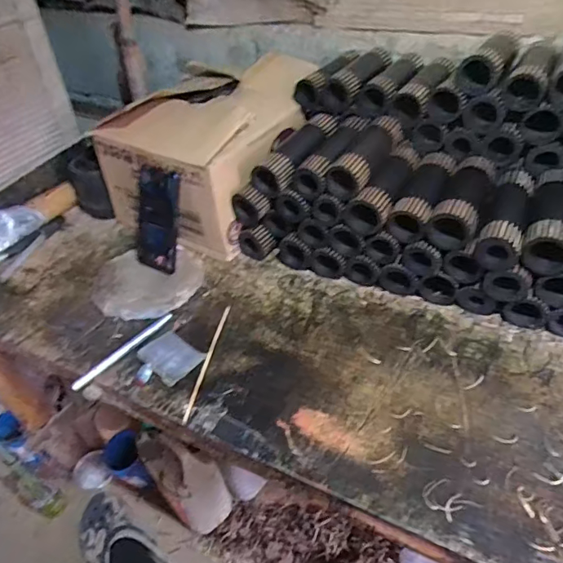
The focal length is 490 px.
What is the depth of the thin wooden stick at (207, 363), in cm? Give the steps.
Edges: (228, 305), (183, 425)
Physical size ≈ 17.3 cm
Size in the image = √((228 - 183)² + (425 - 305)²) = 128 px
Depth = focal length × physical size / size in the image = 490 × 17.3 / 128 = 66.2 cm
